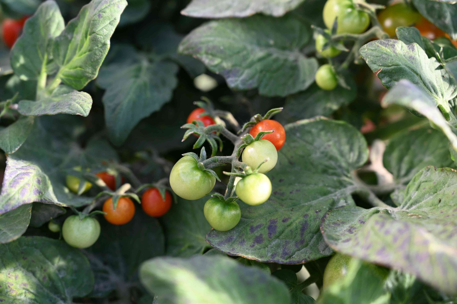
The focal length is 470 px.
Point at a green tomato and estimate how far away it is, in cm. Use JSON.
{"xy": [190, 179], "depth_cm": 25.7}
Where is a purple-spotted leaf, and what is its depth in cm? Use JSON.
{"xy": [299, 195], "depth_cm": 30.7}
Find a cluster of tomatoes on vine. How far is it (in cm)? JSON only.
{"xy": [242, 172], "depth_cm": 25.5}
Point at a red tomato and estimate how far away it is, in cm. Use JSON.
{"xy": [271, 136], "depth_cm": 28.0}
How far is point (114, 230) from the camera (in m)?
0.350
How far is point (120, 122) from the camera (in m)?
0.353
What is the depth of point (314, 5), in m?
0.393
